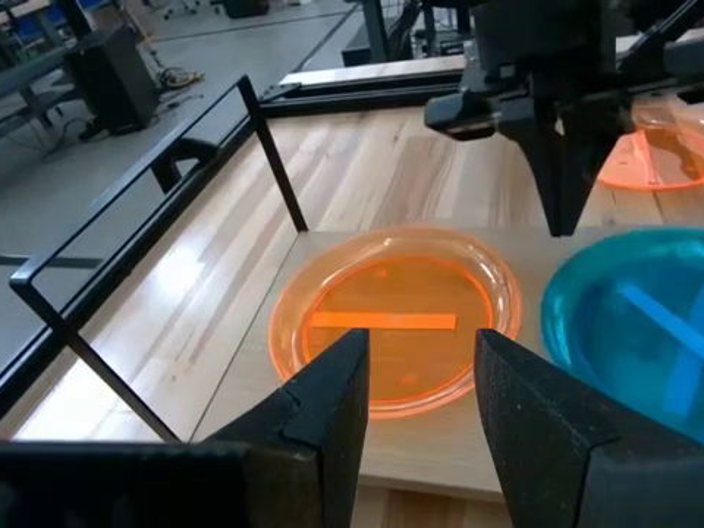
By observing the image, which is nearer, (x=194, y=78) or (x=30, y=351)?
(x=30, y=351)

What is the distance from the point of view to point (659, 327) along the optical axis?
263 millimetres

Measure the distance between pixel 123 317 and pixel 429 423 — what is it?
33.0 cm

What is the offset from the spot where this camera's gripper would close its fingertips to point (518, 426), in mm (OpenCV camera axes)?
(10, 7, -31)

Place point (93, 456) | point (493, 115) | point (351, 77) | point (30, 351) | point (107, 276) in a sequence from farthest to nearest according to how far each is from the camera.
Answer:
point (351, 77), point (107, 276), point (30, 351), point (493, 115), point (93, 456)

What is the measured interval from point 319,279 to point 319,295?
14 millimetres

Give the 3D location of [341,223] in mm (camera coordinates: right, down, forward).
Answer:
(-11, -42, 500)

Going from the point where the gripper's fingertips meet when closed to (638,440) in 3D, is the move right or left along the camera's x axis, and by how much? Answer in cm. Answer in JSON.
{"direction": "right", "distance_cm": 1.8}

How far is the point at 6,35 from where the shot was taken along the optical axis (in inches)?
145.75

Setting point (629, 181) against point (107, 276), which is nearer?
point (629, 181)

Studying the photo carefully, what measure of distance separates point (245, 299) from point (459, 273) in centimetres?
20.5

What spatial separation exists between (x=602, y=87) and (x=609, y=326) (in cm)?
14.0

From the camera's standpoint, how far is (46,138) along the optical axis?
4065mm

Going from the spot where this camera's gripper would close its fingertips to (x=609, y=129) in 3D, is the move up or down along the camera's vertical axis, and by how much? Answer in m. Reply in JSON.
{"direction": "up", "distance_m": 0.101}

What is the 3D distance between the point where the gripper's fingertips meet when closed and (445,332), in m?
0.20

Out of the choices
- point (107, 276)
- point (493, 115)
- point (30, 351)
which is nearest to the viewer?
point (493, 115)

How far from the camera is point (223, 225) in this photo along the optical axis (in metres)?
0.55

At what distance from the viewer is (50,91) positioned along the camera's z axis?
13.305 feet

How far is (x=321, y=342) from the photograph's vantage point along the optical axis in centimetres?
31.5

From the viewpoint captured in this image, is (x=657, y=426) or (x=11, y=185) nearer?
(x=657, y=426)

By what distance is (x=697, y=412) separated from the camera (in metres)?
0.22

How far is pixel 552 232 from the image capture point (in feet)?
0.98

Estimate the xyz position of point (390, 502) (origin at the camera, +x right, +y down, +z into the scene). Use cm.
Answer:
(2.2, 13.5, 26.7)

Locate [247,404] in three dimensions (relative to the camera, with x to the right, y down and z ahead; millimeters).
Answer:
(-63, 86, 294)

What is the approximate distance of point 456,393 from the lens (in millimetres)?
258

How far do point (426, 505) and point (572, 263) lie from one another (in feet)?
0.57

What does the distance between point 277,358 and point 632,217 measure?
0.33 meters
